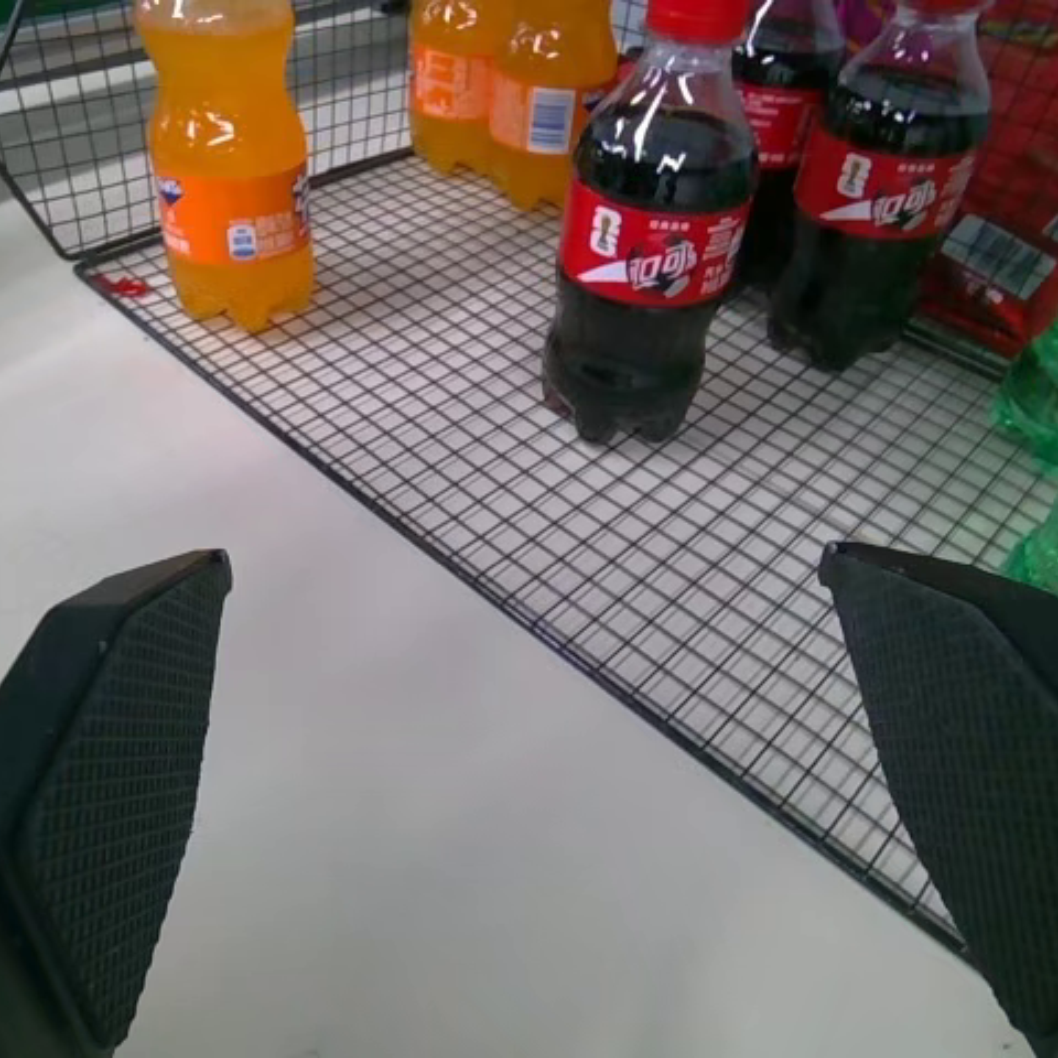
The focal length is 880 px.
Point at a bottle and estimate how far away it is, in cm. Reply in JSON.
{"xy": [666, 153], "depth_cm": 26.5}
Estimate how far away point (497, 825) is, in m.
0.22
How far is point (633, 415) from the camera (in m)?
0.32
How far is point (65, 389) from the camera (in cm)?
34.4
